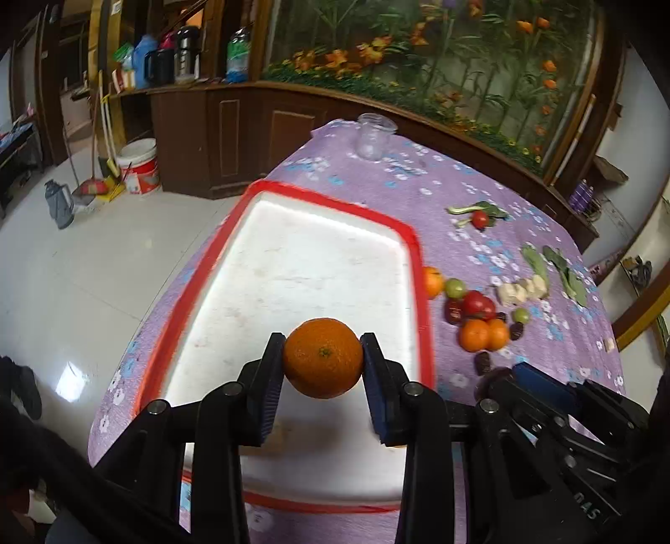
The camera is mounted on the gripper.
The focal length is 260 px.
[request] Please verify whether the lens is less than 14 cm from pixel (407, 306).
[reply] nope
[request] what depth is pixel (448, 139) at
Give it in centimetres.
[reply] About 109.1 cm from the camera.
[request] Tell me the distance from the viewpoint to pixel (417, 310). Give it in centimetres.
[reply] Somewhere near 24.3 cm.
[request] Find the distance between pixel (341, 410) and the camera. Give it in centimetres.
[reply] Around 17.8 cm.
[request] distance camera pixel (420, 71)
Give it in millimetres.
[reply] Roughly 939 mm.
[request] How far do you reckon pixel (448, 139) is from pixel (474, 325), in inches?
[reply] I get 49.2 in.
